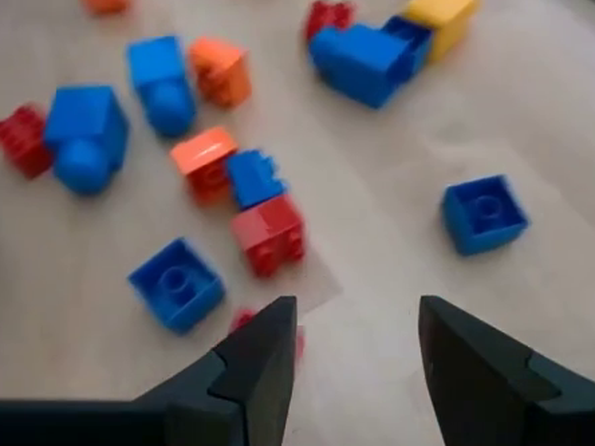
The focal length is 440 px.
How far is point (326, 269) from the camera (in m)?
0.23
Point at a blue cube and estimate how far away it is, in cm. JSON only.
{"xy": [481, 212], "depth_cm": 22.6}
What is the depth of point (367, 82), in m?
0.27
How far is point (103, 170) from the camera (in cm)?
24.0
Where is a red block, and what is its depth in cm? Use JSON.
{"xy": [16, 131], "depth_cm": 24.8}
